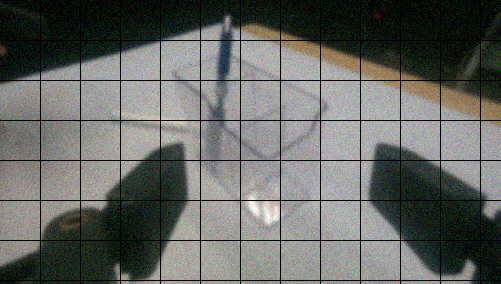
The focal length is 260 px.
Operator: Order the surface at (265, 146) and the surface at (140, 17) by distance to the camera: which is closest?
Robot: The surface at (265, 146).
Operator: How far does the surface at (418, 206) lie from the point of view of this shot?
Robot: 7.3 cm.
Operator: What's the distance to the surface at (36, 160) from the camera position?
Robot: 29.7 cm.
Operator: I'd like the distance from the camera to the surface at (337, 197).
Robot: 24.4 cm.
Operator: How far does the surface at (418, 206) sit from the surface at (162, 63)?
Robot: 50.2 cm.
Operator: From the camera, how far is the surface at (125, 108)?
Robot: 37.6 cm.
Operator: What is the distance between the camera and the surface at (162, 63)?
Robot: 49.2 cm.
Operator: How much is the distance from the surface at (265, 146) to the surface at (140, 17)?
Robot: 65.0 cm.
